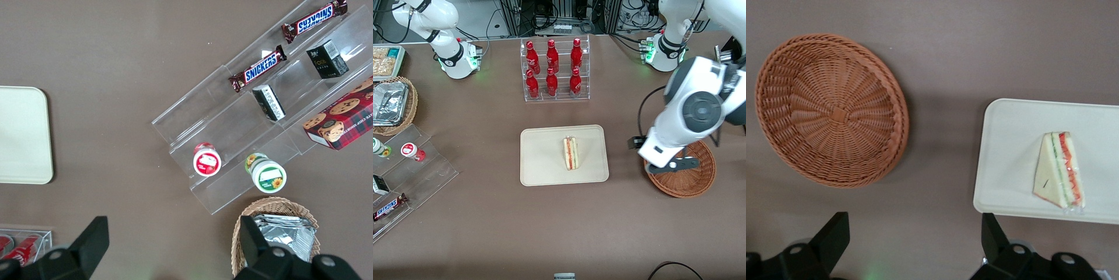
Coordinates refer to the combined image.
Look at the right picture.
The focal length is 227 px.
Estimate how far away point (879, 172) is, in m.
0.447
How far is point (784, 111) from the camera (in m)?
0.457
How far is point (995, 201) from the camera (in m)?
0.517
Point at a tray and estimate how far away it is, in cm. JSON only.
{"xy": [1008, 175], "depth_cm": 49.2}
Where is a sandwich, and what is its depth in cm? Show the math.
Location: (1061, 170)
Endpoints: (1046, 133), (1061, 207)
Apparent size = √((1061 - 1046)² + (207 - 133)²) = 76 px
Actual size ≈ 14.3 cm
Depth = focal length · actual size / apparent size = 227 · 14.3 / 76 = 42.7 cm
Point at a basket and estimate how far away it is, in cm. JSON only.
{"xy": [830, 111], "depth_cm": 45.6}
